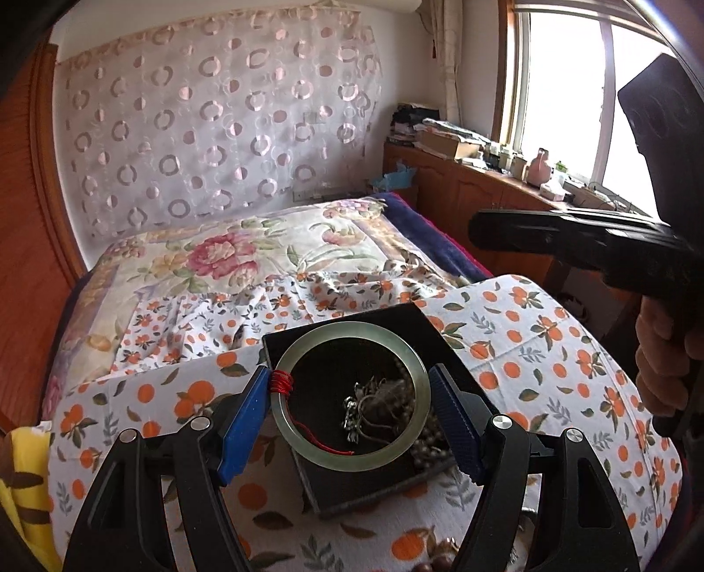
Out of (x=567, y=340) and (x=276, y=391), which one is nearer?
(x=276, y=391)

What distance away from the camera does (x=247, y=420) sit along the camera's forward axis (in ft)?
0.270

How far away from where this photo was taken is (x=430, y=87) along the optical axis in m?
1.604

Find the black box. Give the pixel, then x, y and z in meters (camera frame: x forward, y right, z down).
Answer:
(387,477), at (0.158, 0.025, 0.124)

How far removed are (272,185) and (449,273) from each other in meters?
1.469

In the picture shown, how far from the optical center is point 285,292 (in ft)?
2.407

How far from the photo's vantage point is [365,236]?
1.018 m

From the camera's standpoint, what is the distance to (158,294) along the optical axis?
2.305 ft

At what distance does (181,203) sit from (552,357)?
6.662 ft

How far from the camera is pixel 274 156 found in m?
1.648

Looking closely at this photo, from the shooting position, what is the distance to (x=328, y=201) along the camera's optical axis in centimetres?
197.5

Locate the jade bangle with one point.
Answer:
(350, 398)

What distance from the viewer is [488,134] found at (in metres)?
1.480

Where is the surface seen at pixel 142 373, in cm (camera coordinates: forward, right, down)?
(20.7, -21.3, 7.6)

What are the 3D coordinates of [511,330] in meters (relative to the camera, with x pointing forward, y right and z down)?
(0.282, 0.191, 0.037)

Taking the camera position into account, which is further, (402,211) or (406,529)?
(402,211)

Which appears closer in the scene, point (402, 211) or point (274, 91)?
point (402, 211)

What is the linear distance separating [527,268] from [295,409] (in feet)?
4.564

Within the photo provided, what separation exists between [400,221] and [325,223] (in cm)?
33.3
